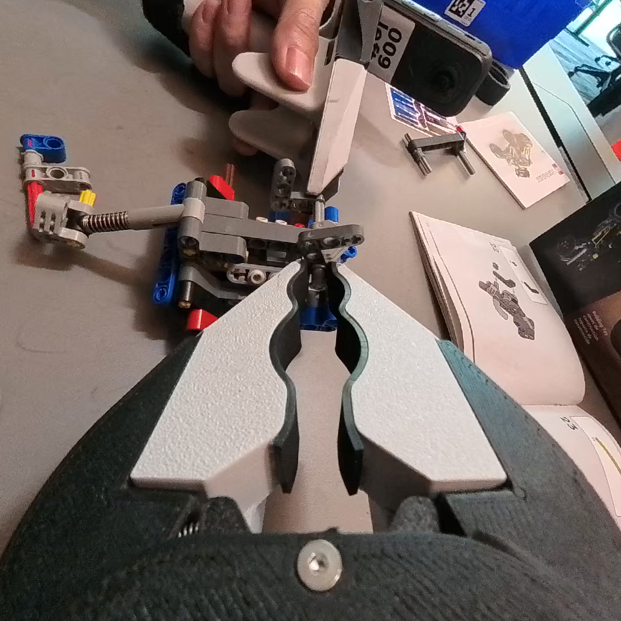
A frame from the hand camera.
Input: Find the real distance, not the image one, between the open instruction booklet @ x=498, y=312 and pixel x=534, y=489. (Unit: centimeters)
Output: Around 19.5cm
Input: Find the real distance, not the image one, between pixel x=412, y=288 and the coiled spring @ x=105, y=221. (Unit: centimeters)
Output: Around 16.7cm
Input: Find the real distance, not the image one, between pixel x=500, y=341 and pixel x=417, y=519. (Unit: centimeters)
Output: Around 19.3cm
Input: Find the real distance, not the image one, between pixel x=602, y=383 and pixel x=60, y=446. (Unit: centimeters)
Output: Around 32.0cm
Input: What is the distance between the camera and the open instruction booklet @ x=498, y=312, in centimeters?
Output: Around 23.7cm
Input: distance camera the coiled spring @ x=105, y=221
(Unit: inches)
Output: Around 5.5in
